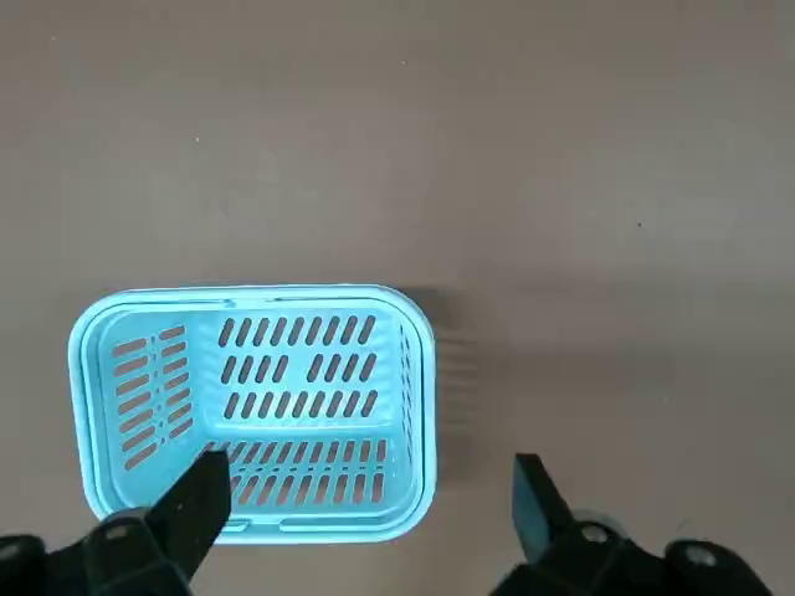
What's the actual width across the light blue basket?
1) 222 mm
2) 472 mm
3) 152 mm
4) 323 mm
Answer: 4) 323 mm
